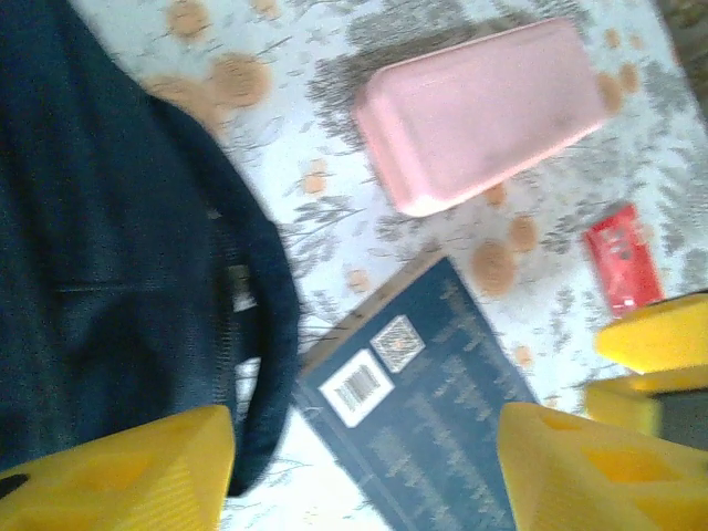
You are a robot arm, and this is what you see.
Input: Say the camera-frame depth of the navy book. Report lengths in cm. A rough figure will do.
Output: 26
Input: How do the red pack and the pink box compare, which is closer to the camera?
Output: pink box
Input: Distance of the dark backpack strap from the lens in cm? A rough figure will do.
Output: 17
